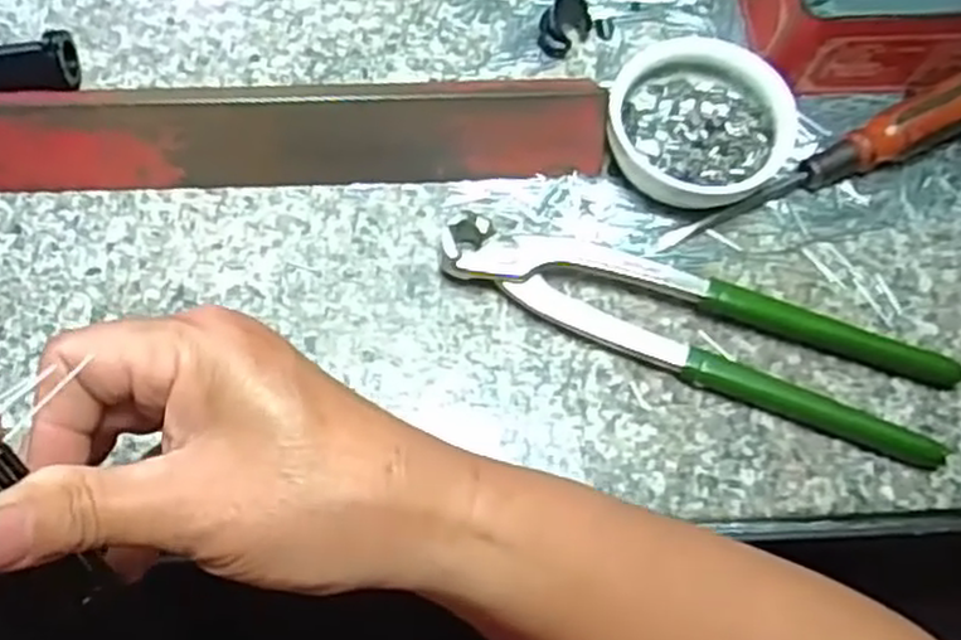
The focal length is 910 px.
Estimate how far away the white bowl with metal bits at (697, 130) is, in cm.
37.7
